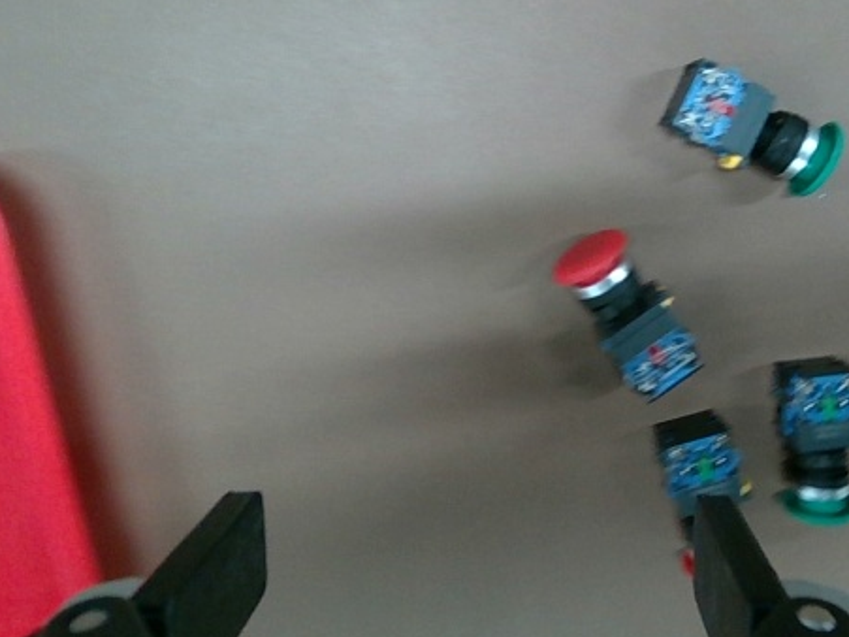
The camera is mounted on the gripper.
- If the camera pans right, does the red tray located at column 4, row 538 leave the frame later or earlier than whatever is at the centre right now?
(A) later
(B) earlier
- (B) earlier
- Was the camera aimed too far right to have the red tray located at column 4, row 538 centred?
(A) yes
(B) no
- (A) yes
